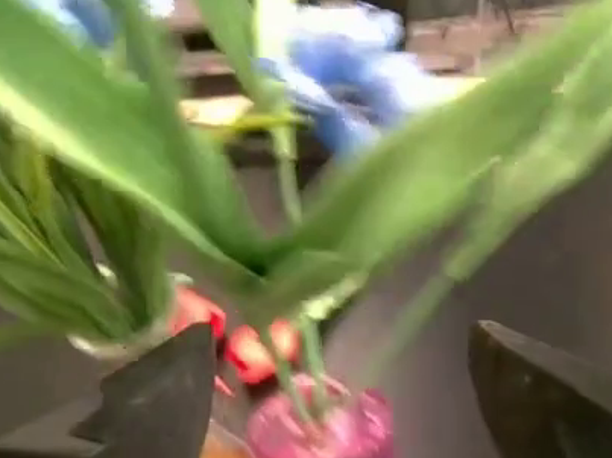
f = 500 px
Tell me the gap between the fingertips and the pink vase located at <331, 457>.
I'd put it at 12.3 cm.
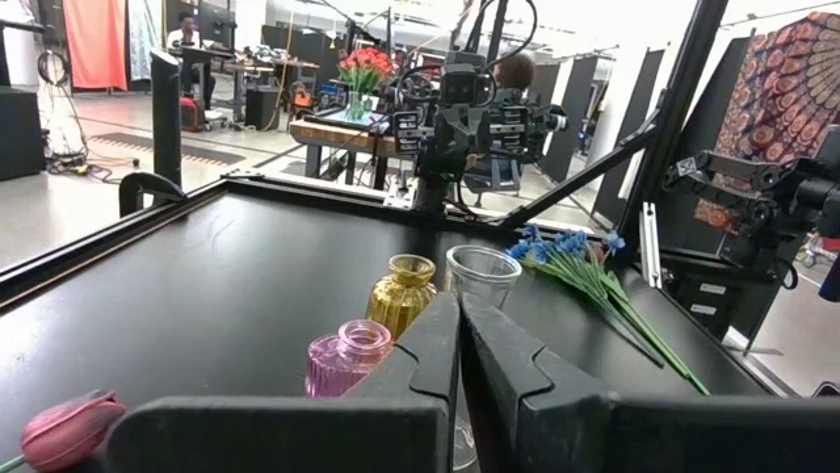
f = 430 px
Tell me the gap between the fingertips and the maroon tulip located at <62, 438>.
I'd put it at 27.1 cm.
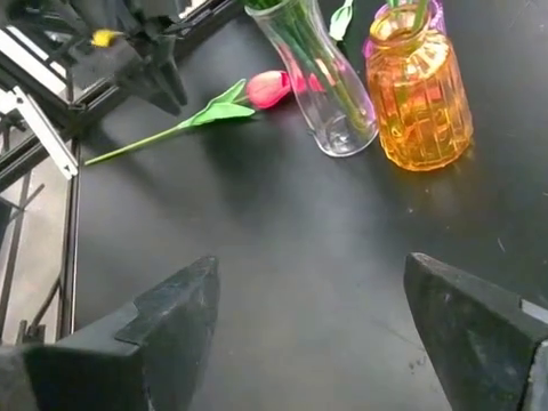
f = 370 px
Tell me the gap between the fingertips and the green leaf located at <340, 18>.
I'd put it at 39.7 cm.
